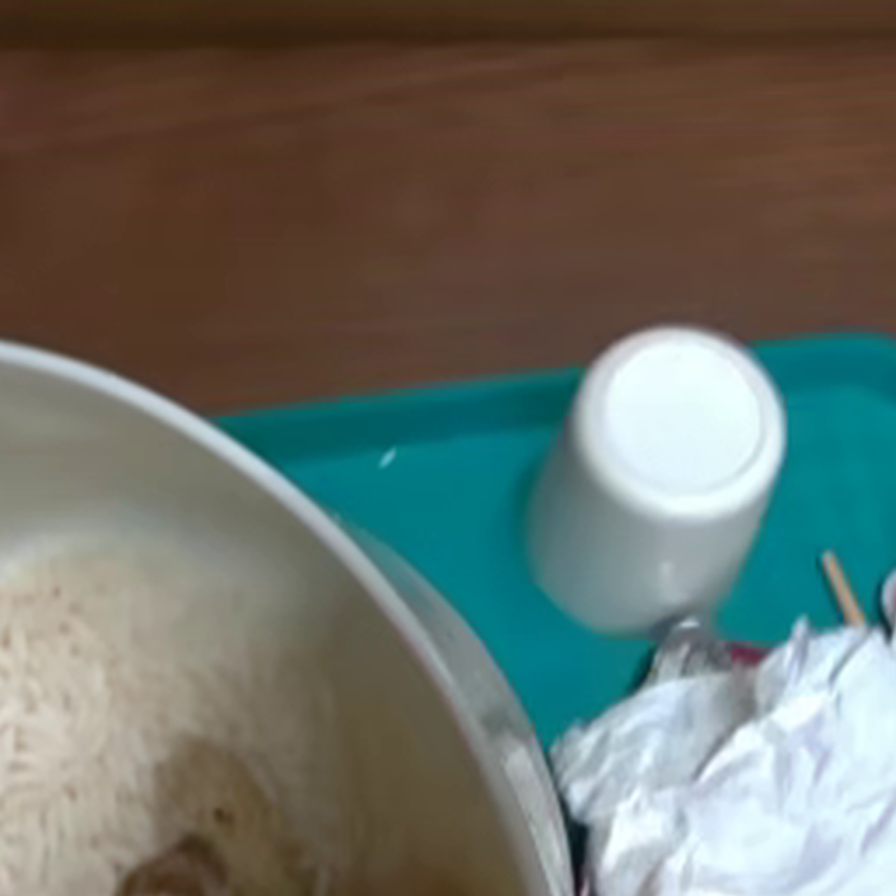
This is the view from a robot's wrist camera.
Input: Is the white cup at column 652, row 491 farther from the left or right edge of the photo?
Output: Left.
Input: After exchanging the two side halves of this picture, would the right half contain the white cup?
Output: No.
